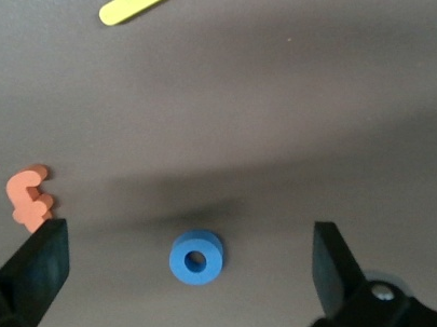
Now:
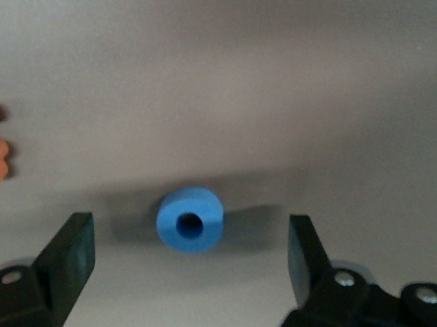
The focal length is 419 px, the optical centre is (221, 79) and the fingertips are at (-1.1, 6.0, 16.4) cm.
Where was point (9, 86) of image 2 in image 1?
[56, 152]
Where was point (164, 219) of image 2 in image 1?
[175, 256]
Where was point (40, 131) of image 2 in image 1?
[78, 186]
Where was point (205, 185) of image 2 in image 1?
[209, 226]
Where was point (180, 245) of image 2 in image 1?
[188, 277]
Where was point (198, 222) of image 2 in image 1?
[202, 258]
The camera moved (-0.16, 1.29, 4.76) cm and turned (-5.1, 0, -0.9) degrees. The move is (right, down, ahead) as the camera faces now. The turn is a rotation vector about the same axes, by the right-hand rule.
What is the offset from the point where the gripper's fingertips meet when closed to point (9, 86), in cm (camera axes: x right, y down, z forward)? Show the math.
In image 1: (56, 152)
Lens distortion: small
With the camera's turn undone = (56, 152) rotated by (5.1, 0, 0.9) degrees = (57, 112)
Shift in x = 57 - 9 = 48 px
Pixels from centre = 57 - 221 = -164 px
Depth = (focal length × move right - pixels from centre × move ahead) / shift = (419 × (-0.16) - (-164) × 4.76) / 48 = (-67.04 - (-780.64)) / 48 = 713.6 / 48 = 14.9 cm
Right of the camera = (x - centre x) × depth / focal length = (9 - 221) × 14.9 / 419 = -7.5 cm
Down from the camera = (y - centre y) × depth / focal length = (86 - 79) × 14.9 / 419 = 0.2 cm
Offset = (right, down, depth) - fingertips = (-7.5, 0.2, 14.9) - (-1.1, 6.0, 16.4) = (-6.4, -5.8, -1.5) cm
Is that point where the fingertips would close? no
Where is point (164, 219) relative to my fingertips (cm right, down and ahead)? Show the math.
In image 1: (175, 256)
Lens distortion: small
With the camera's turn undone = (175, 256) rotated by (5.1, 0, 0.9) degrees = (174, 213)
Shift in x = 174 - 164 = 10 px
Pixels from centre = 174 - 221 = -47 px
Depth = (focal length × move right - pixels from centre × move ahead) / shift = (419 × (-0.16) - (-47) × 4.76) / 10 = (-67.04 - (-223.72)) / 10 = 156.68 / 10 = 15.7 cm
Right of the camera = (x - centre x) × depth / focal length = (164 - 221) × 15.7 / 419 = -2.1 cm
Down from the camera = (y - centre y) × depth / focal length = (219 - 79) × 15.7 / 419 = 5.2 cm
Offset = (right, down, depth) - fingertips = (-2.1, 5.2, 15.7) - (-1.1, 6.0, 16.4) = (-1.0, -0.8, -0.7) cm
Is that point where the fingertips would close? yes
